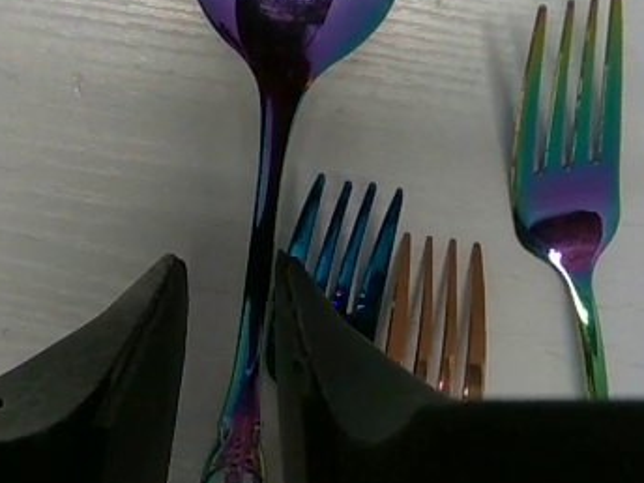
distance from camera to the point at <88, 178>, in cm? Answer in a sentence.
Measured from the camera, the point at <88, 178> is 15.4 centimetres away.
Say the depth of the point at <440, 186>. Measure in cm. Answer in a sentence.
From the viewpoint of this photo, the point at <440, 186> is 16.3 centimetres away.
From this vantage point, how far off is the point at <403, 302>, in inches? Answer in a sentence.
The distance from the camera to the point at <403, 302> is 6.5 inches.
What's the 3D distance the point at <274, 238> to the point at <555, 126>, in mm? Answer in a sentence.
The distance separating the point at <274, 238> and the point at <555, 126> is roughly 65 millimetres.
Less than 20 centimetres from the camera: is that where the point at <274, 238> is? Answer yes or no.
Yes
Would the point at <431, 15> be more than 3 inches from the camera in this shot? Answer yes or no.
Yes
